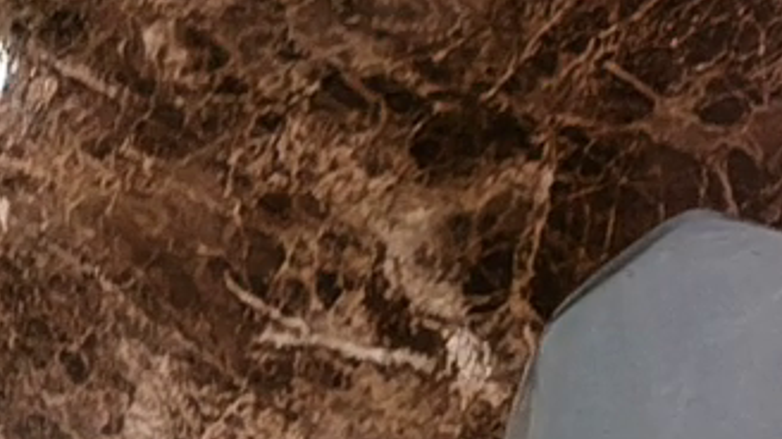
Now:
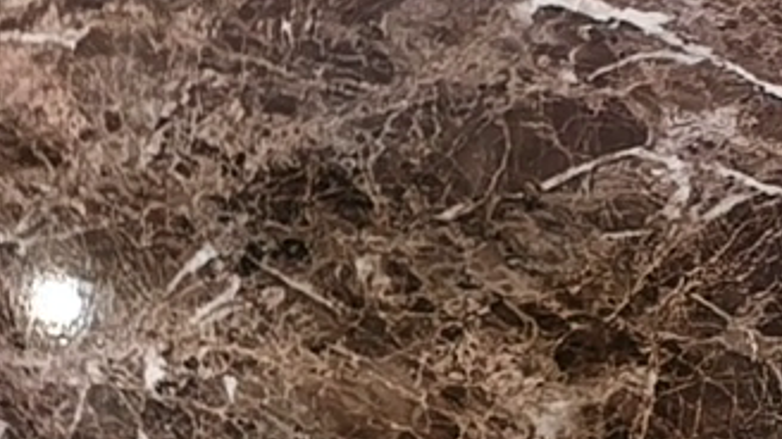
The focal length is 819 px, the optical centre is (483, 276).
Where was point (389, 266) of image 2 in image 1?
[187, 34]
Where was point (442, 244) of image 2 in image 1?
[255, 0]
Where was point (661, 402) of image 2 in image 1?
[559, 210]
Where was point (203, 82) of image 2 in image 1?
out of view
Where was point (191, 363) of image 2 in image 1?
out of view
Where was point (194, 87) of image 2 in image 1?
out of view
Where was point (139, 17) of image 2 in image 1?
out of view
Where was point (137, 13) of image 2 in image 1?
out of view
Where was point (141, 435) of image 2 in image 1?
out of view
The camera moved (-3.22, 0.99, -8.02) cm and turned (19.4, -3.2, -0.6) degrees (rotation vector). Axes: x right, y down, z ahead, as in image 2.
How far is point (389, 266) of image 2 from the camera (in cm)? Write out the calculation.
Match in image 1: (187, 34)
Lens distortion: too large to triangulate
Estimated depth ≈ 29.3 cm
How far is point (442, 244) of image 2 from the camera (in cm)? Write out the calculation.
Match in image 1: (255, 0)
Lens distortion: too large to triangulate
Estimated depth ≈ 29.6 cm
